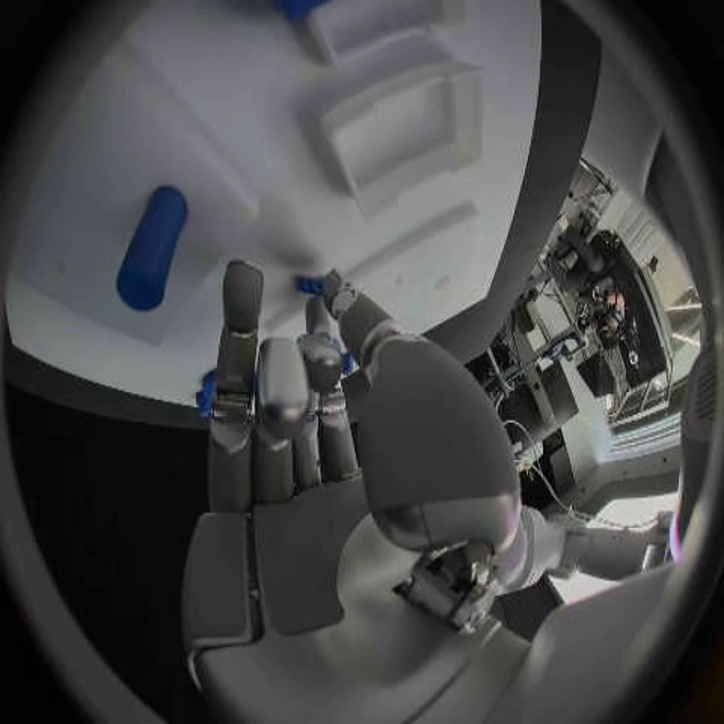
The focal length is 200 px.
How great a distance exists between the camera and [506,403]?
1045mm

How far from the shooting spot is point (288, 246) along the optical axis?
109 millimetres

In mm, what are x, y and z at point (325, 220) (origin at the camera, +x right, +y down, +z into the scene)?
(-17, -64, 105)

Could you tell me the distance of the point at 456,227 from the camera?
0.401 feet

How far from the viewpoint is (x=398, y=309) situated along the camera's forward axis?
0.196 metres

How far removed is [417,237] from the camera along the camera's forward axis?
12.8cm

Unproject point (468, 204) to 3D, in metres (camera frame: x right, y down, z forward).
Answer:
(0.082, -0.091, 0.116)

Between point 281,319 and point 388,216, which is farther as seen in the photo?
point 281,319

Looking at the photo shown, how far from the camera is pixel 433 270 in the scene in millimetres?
159

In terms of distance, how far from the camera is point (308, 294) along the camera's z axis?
0.147 metres

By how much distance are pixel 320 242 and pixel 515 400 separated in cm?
135.7

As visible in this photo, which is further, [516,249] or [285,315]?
[516,249]

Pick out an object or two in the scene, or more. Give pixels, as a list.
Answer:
- blue cylinder (150, 246)

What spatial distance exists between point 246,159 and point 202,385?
195 millimetres

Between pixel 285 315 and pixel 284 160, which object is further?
pixel 285 315

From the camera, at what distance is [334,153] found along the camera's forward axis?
0.249ft

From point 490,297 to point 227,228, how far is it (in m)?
0.335

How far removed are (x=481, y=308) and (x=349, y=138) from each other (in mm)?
305
